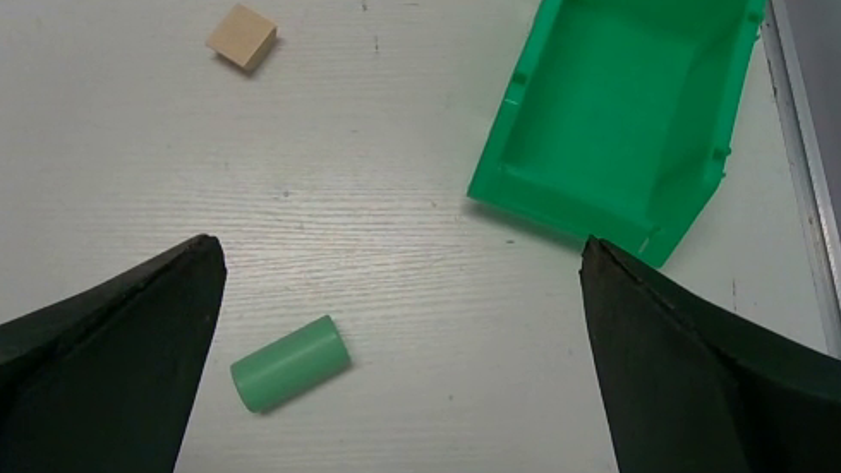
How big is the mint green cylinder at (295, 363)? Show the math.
Physical size ≈ 6.0 cm
Edges: (240, 392), (342, 339)
Apparent size = √((342 - 240)² + (392 - 339)²) = 115 px
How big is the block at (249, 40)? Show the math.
Physical size ≈ 3.4 cm
Edges: (222, 22), (267, 52)
Apparent size = √((267 - 222)² + (52 - 22)²) = 54 px
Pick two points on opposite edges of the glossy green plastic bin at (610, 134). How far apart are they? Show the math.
Physical size ≈ 11.9 cm
Edges: (525, 49), (732, 127)
Apparent size = √((732 - 525)² + (127 - 49)²) = 221 px
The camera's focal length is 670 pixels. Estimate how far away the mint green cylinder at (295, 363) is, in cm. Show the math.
Distance from the camera = focal length · physical size / apparent size = 670 · 6.0 / 115 = 35.0 cm
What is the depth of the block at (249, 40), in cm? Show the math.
Distance from the camera = focal length · physical size / apparent size = 670 · 3.4 / 54 = 42.2 cm
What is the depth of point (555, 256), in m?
0.414
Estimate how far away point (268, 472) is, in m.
0.368
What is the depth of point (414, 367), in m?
0.389
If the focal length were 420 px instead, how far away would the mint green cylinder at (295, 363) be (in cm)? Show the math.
Distance from the camera = focal length · physical size / apparent size = 420 · 6.0 / 115 = 21.9 cm
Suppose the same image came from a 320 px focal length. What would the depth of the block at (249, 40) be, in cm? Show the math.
Distance from the camera = focal length · physical size / apparent size = 320 · 3.4 / 54 = 20.1 cm
